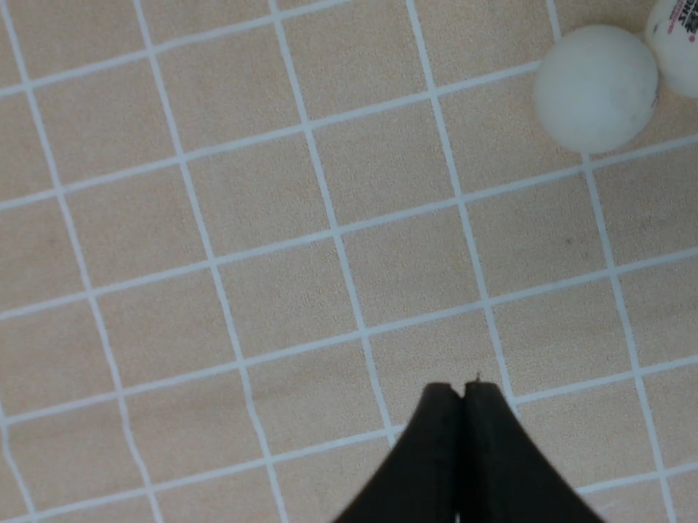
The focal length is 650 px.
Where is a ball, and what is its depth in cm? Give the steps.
Position in the image: (594, 96)
Opposite edges: (534, 83), (656, 95)
Apparent size = √((656 − 534)² + (95 − 83)²) = 123 px
Physical size ≈ 3.7 cm
Distance = focal length × physical size ÷ apparent size = 650 × 3.7 ÷ 123 = 19.6 cm
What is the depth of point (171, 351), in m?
0.246
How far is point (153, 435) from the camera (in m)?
0.249
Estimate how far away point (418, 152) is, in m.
0.237
